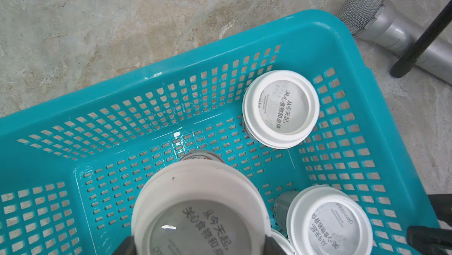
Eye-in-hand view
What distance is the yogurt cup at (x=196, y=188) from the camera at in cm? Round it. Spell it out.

Nine centimetres.

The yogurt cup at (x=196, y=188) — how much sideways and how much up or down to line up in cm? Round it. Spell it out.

Left: zero centimetres, up: three centimetres.

